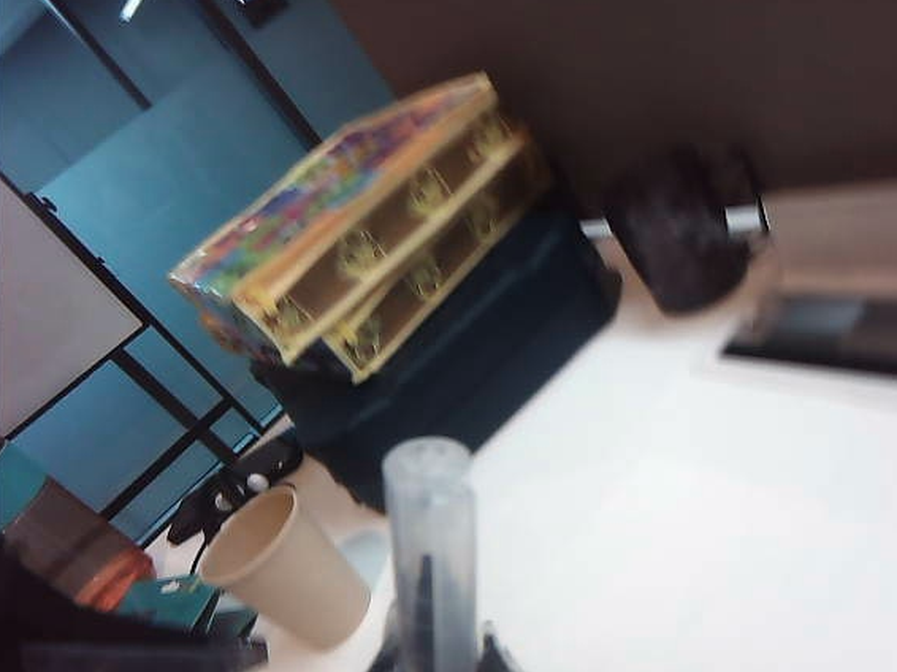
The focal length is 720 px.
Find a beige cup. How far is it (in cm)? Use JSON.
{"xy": [268, 557], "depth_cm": 43.2}
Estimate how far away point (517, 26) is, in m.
0.55
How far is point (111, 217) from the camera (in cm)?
269.6
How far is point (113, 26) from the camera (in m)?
2.80
